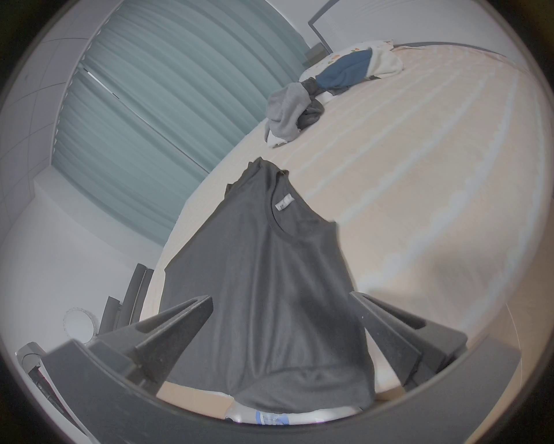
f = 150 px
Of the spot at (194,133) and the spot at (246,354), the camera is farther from the spot at (194,133).
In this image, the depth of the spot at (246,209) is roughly 32.2 cm.
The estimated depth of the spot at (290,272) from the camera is 16.9 cm.
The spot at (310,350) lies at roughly 10.6 cm from the camera.
